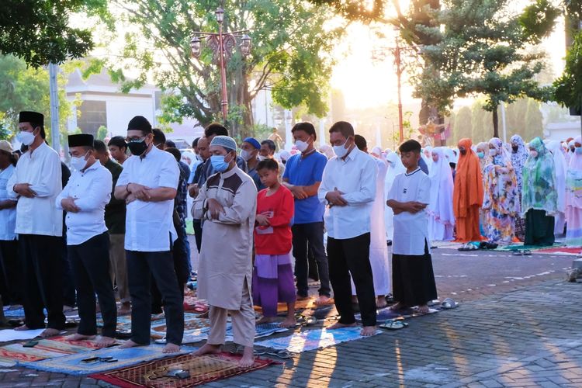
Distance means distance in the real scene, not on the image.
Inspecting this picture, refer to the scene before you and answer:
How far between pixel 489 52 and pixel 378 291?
2042 cm

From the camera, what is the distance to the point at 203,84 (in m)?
34.9

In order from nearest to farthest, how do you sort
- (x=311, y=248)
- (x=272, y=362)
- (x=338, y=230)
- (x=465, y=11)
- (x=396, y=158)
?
1. (x=272, y=362)
2. (x=338, y=230)
3. (x=311, y=248)
4. (x=396, y=158)
5. (x=465, y=11)

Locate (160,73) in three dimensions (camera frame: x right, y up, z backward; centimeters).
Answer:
(-501, 463, -3469)

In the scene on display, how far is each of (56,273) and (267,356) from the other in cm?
277

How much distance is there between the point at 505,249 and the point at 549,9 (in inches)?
264

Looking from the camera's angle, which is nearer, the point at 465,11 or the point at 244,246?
the point at 244,246

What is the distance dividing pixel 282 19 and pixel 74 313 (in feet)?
76.6

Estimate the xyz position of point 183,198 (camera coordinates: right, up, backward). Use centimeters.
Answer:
(-131, -5, -1103)

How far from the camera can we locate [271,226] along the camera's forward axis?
30.0 ft

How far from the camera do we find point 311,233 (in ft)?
35.0

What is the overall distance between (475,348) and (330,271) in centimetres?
179

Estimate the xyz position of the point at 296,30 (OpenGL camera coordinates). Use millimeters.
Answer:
(216, 6052, -33531)

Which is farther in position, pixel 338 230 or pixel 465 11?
pixel 465 11

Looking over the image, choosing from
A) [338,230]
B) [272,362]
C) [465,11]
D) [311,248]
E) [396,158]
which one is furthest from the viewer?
[465,11]

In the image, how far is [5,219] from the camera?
406 inches

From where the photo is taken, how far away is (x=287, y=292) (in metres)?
9.14

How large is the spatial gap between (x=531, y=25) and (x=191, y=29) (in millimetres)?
24461

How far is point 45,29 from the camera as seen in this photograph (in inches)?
389

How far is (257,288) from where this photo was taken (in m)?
9.39

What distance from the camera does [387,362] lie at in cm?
727

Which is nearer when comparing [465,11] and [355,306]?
[355,306]

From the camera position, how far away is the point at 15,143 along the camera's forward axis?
29344mm
